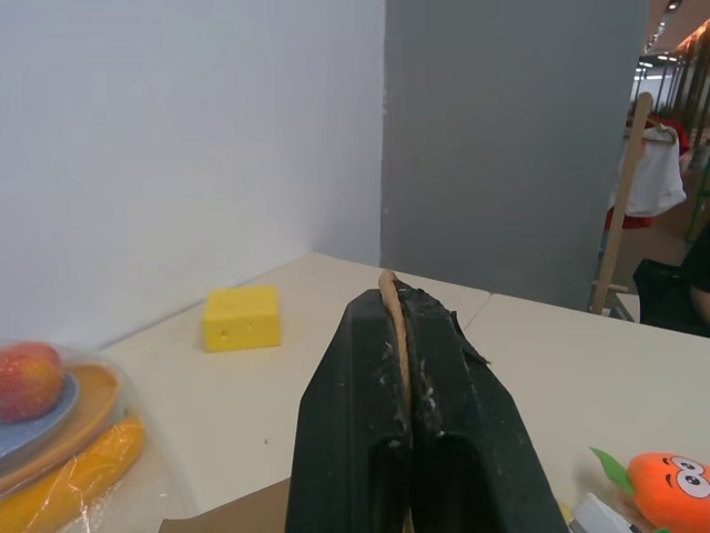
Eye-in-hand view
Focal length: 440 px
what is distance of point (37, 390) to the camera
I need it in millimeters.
391 millimeters

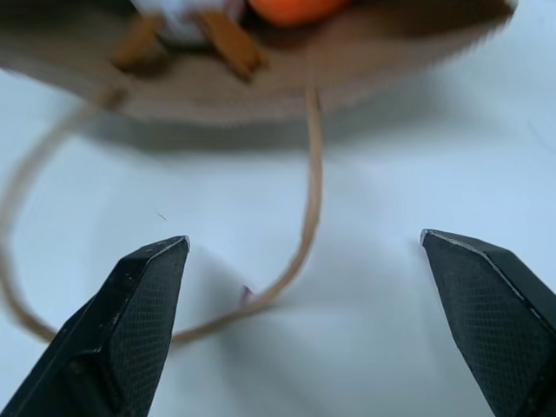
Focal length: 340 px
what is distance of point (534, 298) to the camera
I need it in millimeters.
62 millimeters

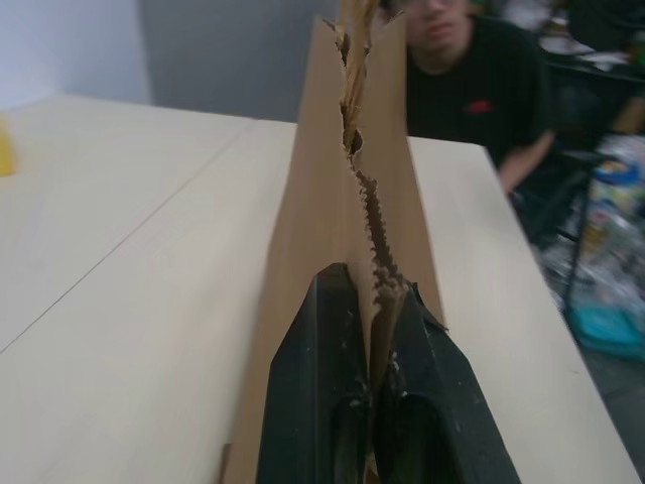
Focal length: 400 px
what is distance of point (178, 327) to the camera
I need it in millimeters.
279 millimeters

